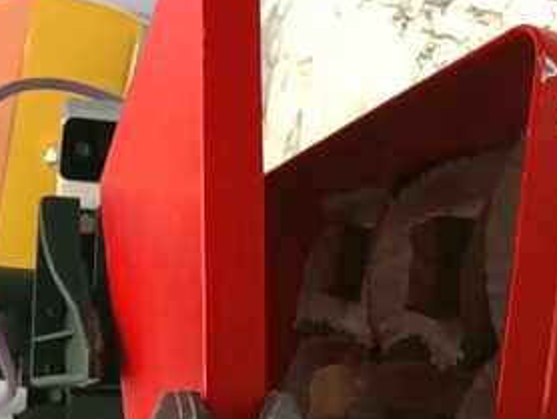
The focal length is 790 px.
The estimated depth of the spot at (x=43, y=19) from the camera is 590 millimetres.
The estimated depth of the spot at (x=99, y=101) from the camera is 448 millimetres.
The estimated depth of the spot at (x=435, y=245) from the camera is 281 millimetres.
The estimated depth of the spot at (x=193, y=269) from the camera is 152 millimetres.
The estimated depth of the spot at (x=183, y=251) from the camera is 164 millimetres.
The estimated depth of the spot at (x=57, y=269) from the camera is 391 millimetres.
